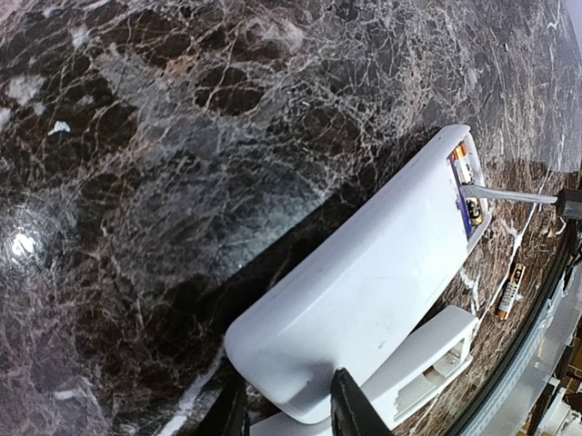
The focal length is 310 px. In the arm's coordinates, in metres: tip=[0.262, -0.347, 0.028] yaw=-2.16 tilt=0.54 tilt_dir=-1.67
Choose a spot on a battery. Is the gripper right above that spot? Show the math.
Battery: pixel (512, 288)
Spot straight below the gripper: (290, 384)
Offset right in the picture ≈ 0.191 m
Offset up in the picture ≈ -0.017 m (measured parallel to the ground, though from here the point appears above the landing spot)
Picture right, in the arm's axes = (cos(yaw), sin(yaw)) = (cos(-2.16), sin(-2.16)) = (-0.556, -0.831)
Picture up, in the arm's axes = (-sin(yaw), cos(yaw)) = (0.831, -0.556)
Move = offset right * picture right + offset up * picture up = 0.191 * (-0.556, -0.831) + (-0.017) * (0.831, -0.556) = (-0.120, -0.149) m
Goal = tip + move = (0.262, -0.347) + (-0.120, -0.149) = (0.142, -0.496) m
Length of the move = sqrt((-0.120)^2 + (-0.149)^2) = 0.191 m
Lined up (within 0.02 m)? 0.191 >= 0.02, so no
